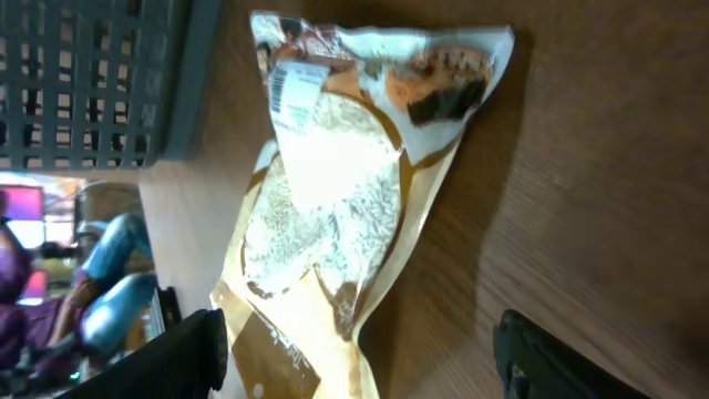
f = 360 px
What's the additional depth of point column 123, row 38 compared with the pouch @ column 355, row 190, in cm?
17.3 centimetres

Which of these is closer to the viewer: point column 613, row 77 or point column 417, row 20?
point column 613, row 77

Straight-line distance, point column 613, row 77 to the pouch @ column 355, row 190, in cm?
9.8 centimetres

